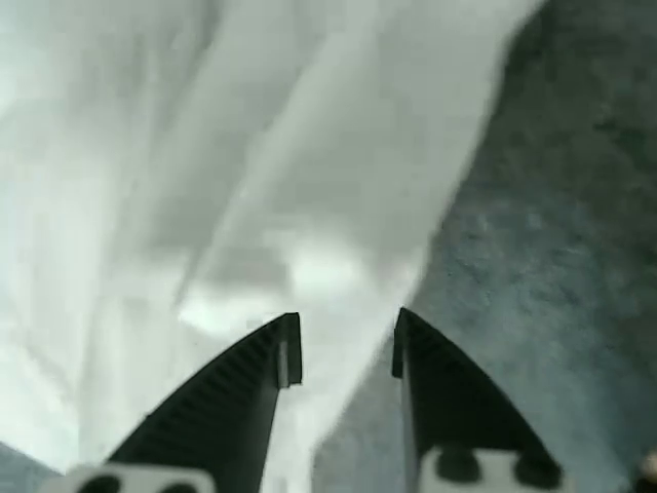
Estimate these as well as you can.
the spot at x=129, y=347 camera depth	166 millimetres
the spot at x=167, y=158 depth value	141 millimetres
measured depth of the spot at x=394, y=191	148 millimetres
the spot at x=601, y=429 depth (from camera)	188 millimetres
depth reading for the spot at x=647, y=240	158 millimetres
